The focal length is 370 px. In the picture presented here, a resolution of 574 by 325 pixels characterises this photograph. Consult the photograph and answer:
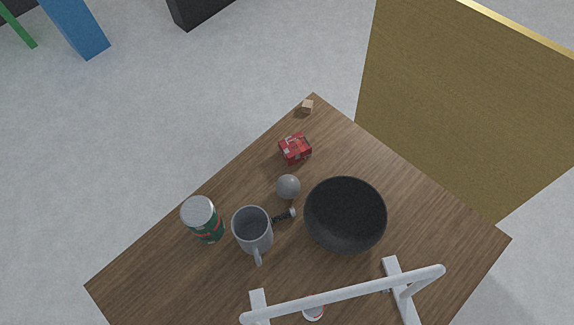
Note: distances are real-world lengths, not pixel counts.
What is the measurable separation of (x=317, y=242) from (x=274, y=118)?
118.2cm

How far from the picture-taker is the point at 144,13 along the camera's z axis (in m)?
2.265

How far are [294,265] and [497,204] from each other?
72.8 centimetres

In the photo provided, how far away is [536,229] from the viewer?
1.515m

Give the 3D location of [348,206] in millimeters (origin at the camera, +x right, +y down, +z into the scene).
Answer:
(137, 99, 827)

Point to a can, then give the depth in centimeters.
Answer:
(202, 219), 70.7 centimeters

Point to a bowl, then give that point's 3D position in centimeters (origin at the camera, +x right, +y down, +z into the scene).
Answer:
[345, 215], at (12.9, 11.7, 81.9)

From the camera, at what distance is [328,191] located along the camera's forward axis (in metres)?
0.819

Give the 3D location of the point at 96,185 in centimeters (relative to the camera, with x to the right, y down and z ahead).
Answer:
(-88.2, 10.5, 171.7)

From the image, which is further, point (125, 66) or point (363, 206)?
point (125, 66)

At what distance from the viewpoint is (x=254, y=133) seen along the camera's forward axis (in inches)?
71.17

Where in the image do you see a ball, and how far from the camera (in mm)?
(288, 186), 805 mm

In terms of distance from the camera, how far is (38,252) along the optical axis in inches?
62.06

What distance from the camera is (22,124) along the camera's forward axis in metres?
1.909

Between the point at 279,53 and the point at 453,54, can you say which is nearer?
the point at 453,54

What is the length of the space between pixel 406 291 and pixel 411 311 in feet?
0.225

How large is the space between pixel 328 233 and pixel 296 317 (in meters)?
0.181

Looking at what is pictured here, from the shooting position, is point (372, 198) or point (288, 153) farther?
point (288, 153)

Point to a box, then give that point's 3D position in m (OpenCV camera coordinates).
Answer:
[295, 148], at (0.020, -0.032, 0.865)

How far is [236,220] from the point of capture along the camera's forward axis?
755 millimetres

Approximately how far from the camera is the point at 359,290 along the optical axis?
506mm
